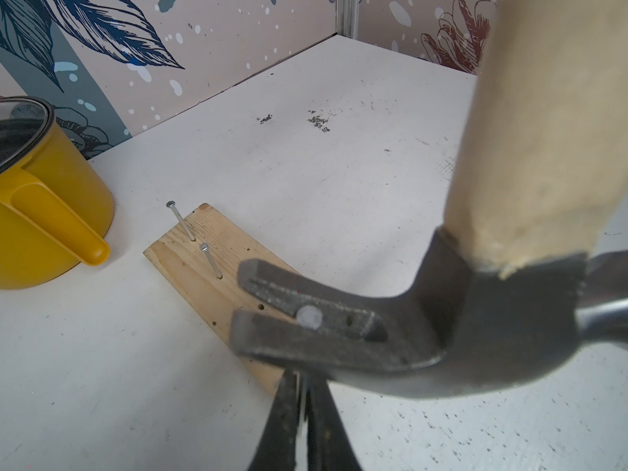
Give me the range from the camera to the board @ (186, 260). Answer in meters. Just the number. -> 0.243
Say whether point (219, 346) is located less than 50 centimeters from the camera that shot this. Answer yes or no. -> yes
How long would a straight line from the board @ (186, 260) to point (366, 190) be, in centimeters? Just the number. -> 22.3
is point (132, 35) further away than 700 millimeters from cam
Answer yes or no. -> no
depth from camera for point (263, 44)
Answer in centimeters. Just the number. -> 56.9
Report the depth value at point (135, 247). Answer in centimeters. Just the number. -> 30.4
